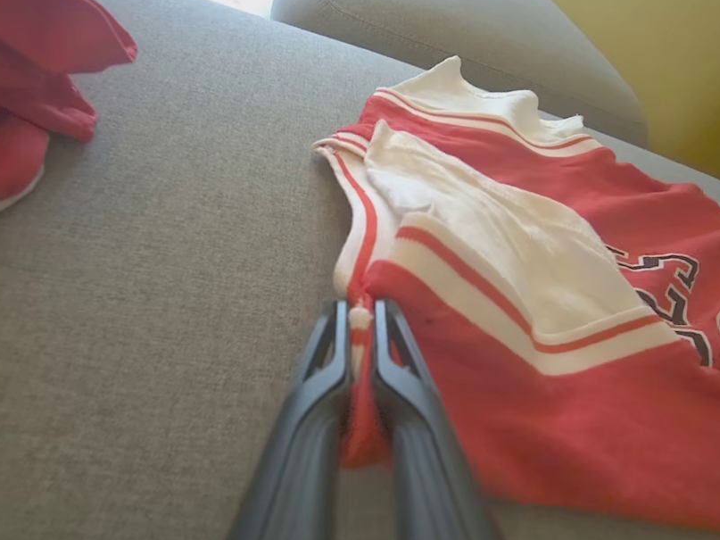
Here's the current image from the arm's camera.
- Can you estimate how far pixel (371, 211) is from pixel (100, 494)? In inches, please. Answer in JSON.
- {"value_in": 4.7}
- Can you estimate how far pixel (669, 354) is from pixel (27, 361)? In inches, please. Answer in JSON.
- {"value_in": 8.6}
- Can you estimate how far pixel (459, 482) is from pixel (308, 1)? In inches, please. Answer in JSON.
- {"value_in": 22.9}
- What depth does the camera see pixel (669, 354) at? In inches, please. Answer in JSON.
- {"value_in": 6.8}
- Of the two, pixel (100, 494) and pixel (371, 211), which one is farther back? Answer in JSON.
- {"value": "pixel (371, 211)"}
- which is nearer, pixel (459, 482) or pixel (27, 361)
Answer in JSON.
- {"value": "pixel (459, 482)"}
